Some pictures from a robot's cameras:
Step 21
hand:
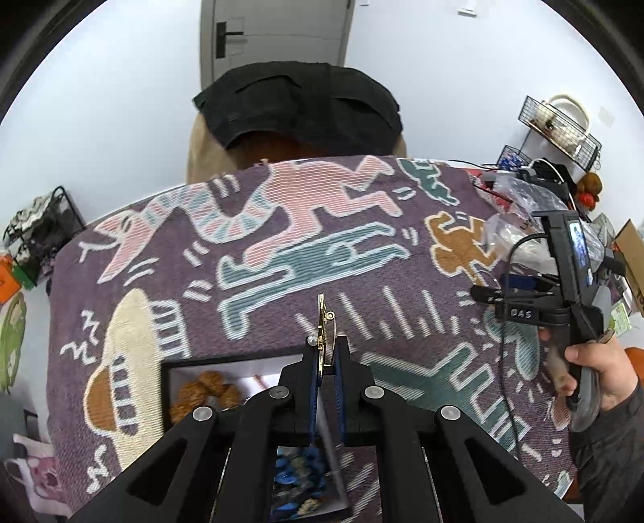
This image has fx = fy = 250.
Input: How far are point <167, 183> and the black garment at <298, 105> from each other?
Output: I get 132.7 centimeters.
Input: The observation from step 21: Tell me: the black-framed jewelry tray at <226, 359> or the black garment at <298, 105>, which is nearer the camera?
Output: The black-framed jewelry tray sits closer.
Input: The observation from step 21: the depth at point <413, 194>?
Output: Approximately 36.8 centimeters.
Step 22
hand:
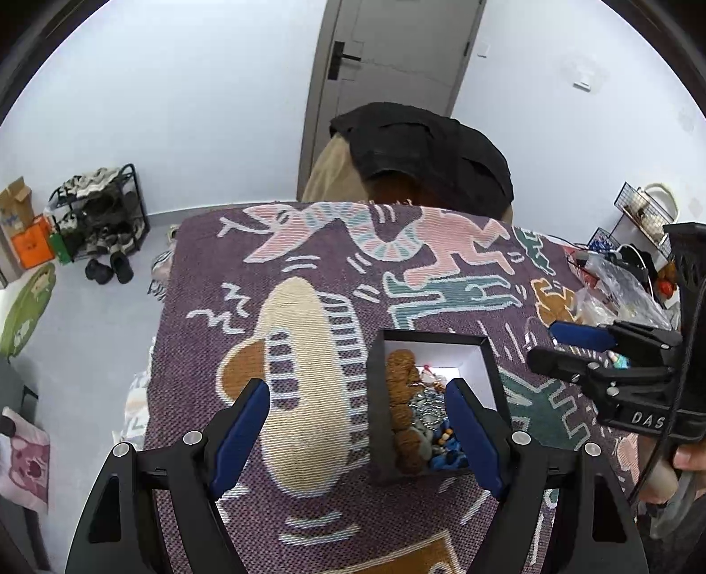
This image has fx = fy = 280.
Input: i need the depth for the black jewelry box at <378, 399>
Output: Looks like 19.1 centimeters.
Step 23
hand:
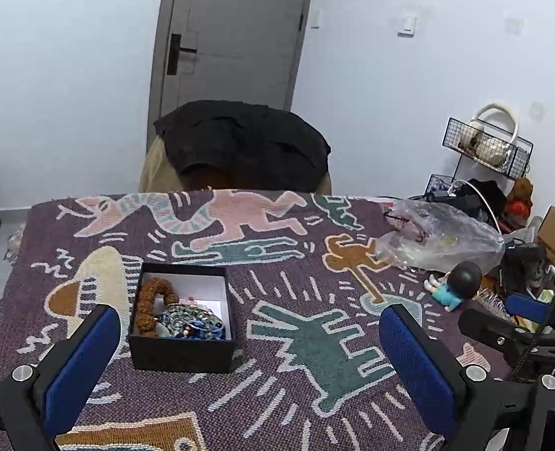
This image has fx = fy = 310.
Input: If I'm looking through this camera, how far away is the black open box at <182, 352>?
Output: The black open box at <182, 352> sits about 27.2 centimeters away.
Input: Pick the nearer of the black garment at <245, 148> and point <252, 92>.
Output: The black garment at <245, 148>.
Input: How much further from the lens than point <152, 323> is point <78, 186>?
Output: Something like 129.2 centimeters.
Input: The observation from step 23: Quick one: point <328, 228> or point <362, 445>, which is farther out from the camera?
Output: My answer is point <328, 228>.
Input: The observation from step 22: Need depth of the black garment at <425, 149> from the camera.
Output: 55.2 centimeters, roughly.
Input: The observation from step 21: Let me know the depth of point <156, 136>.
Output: It's 101.2 centimeters away.
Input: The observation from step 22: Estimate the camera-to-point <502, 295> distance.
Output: That's 36.7 centimeters.
